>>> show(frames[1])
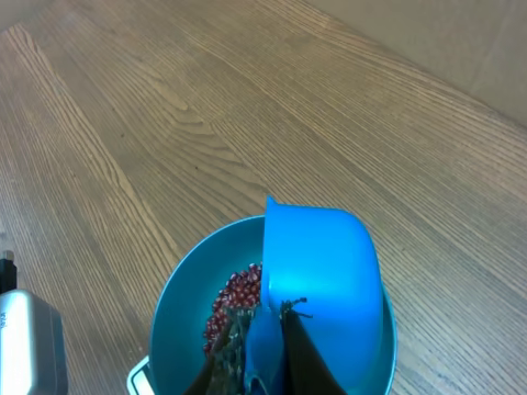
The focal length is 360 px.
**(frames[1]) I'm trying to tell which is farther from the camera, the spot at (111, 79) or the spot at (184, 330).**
the spot at (111, 79)

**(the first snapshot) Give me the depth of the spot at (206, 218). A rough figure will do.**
16 in

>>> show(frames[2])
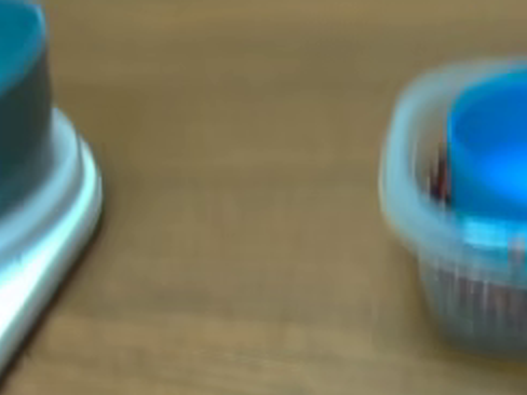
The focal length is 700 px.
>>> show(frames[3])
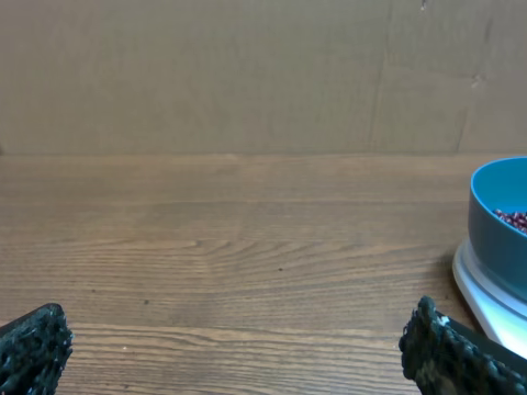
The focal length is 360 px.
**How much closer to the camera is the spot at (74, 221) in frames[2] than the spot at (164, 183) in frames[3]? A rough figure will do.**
8 in

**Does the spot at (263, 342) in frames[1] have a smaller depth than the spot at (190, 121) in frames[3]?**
yes

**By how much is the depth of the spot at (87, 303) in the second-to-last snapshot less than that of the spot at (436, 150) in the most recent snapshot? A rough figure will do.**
12 in

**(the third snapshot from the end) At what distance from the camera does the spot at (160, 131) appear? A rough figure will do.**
19 in

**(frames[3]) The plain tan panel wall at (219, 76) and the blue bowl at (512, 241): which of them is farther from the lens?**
the plain tan panel wall

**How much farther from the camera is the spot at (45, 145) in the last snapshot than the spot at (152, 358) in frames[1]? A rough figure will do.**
15 in

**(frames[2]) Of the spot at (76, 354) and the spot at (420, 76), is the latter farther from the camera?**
yes

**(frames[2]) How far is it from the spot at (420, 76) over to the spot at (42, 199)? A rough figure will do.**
10 in

